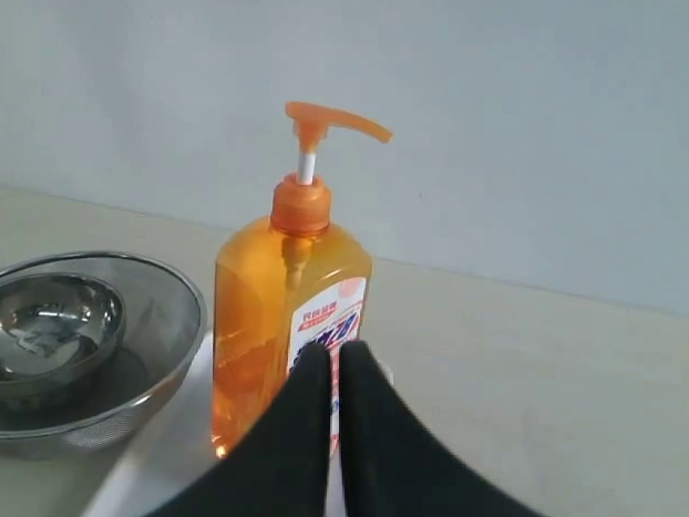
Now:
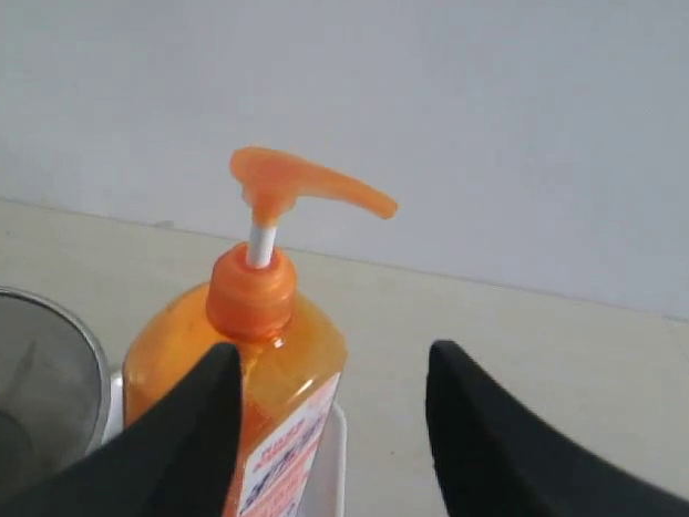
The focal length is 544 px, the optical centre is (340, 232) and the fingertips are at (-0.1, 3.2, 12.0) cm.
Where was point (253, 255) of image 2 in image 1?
[300, 176]
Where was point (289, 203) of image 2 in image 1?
[323, 134]
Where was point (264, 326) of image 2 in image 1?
[307, 224]
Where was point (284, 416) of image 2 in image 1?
[319, 289]
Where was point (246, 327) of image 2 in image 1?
[295, 225]
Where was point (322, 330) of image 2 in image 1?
[350, 243]
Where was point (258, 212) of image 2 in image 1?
[303, 141]
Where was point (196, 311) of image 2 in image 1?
[265, 225]
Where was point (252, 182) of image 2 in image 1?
[298, 118]
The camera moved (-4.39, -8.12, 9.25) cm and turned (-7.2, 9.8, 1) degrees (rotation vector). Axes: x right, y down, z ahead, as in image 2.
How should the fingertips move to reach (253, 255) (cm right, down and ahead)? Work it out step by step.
Same point in image 1: (300, 176)
Lens distortion: small
Corrected for the turn = (300, 176) rotated by (7.2, -9.8, -1) degrees = (201, 104)
Parallax in y = 104 − 255 = -151 px
Pixels from centre = 104 − 232 = -128 px
Depth = (focal length × move down − pixels from centre × move ahead) ÷ parallax = (544 × (-8.12) − (-128) × 9.25) ÷ (-151) = (-4417.28 − (-1184)) ÷ (-151) = -3233.28 ÷ (-151) = 21.4 cm
Right of the camera = (x − centre x) × depth ÷ focal length = (253 − 340) × 21.4 ÷ 544 = -3.4 cm
Down from the camera = (y − centre y) × depth ÷ focal length = (255 − 232) × 21.4 ÷ 544 = 0.9 cm
From the fingertips = (right, down, depth) − fingertips = (-3.4, 0.9, 21.4) − (-0.1, 3.2, 12.0) = (-3.3, -2.3, 9.4) cm
Between the fingers? no
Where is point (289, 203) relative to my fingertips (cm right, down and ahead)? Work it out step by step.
Same point in image 1: (323, 134)
Lens distortion: small
Corrected for the turn = (323, 134) rotated by (7.2, -9.8, -1) degrees = (224, 60)
Parallax in y = 60 − 203 = -143 px
Pixels from centre = 60 − 232 = -172 px
Depth = (focal length × move down − pixels from centre × move ahead) ÷ parallax = (544 × (-8.12) − (-172) × 9.25) ÷ (-143) = (-4417.28 − (-1591)) ÷ (-143) = -2826.28 ÷ (-143) = 19.8 cm
Right of the camera = (x − centre x) × depth ÷ focal length = (289 − 340) × 19.8 ÷ 544 = -1.9 cm
Down from the camera = (y − centre y) × depth ÷ focal length = (203 − 232) × 19.8 ÷ 544 = -1.1 cm
From the fingertips = (right, down, depth) − fingertips = (-1.9, -1.1, 19.8) − (-0.1, 3.2, 12.0) = (-1.8, -4.3, 7.8) cm
Between the fingers? no
